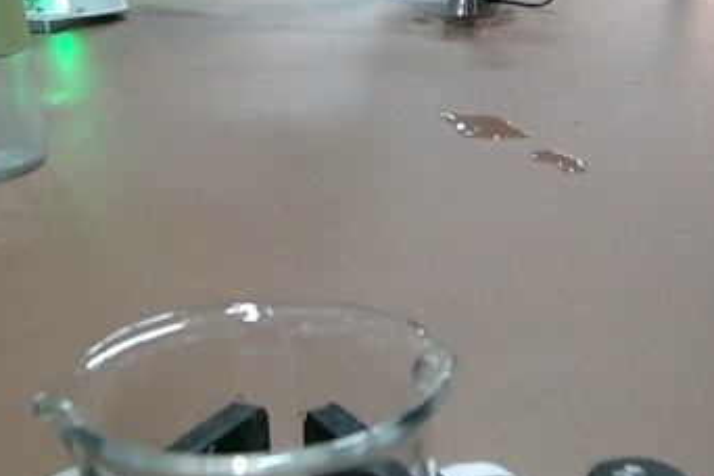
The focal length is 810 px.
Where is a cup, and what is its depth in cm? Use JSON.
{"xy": [282, 391], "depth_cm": 14.6}
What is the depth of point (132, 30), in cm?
106.1
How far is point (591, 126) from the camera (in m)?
0.640
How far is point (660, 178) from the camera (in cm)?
53.0
